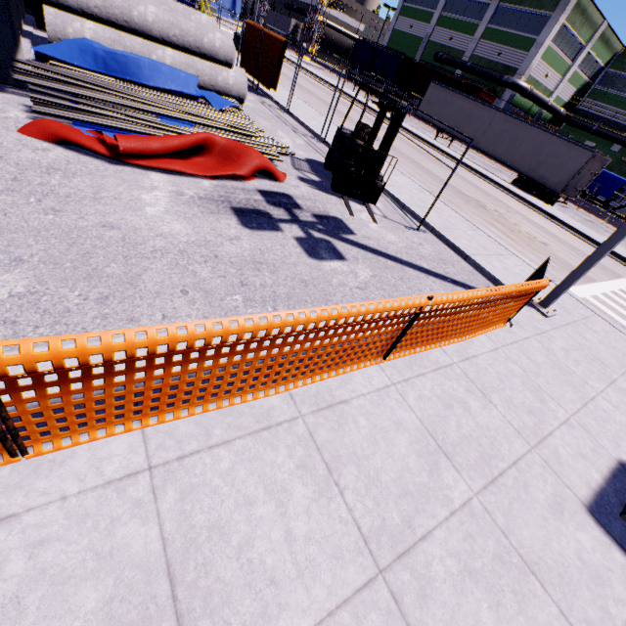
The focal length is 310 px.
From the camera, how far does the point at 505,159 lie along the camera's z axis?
2303 centimetres

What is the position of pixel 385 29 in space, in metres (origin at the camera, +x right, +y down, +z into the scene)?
(16.33, -63.44, 70.12)

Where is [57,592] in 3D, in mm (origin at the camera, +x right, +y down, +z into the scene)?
(-1334, 1457, 1633)

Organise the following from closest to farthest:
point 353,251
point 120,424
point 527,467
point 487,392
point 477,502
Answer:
point 120,424
point 477,502
point 527,467
point 487,392
point 353,251

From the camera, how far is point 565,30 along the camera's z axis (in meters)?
33.4

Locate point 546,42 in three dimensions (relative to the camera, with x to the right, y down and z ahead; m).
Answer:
(24.50, -28.41, 32.88)

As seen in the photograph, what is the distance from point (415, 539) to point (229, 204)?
18.0ft

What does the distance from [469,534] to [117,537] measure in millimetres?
2623

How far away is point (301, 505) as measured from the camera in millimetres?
2334

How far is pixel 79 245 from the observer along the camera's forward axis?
12.1ft

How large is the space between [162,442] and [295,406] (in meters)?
1.14

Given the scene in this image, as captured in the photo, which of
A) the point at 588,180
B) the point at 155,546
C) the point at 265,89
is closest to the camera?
the point at 155,546

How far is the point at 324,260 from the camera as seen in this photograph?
213 inches

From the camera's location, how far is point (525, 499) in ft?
10.0

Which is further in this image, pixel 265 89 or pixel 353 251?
pixel 265 89

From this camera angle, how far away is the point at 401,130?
985 inches

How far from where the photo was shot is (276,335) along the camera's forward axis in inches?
93.0

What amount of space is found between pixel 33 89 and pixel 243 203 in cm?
416

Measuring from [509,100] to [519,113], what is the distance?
415 centimetres

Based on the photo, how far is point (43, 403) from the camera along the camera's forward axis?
5.88 feet

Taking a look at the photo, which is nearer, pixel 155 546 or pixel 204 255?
pixel 155 546

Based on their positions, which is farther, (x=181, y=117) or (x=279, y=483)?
(x=181, y=117)

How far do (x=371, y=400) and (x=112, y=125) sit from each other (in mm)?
6898
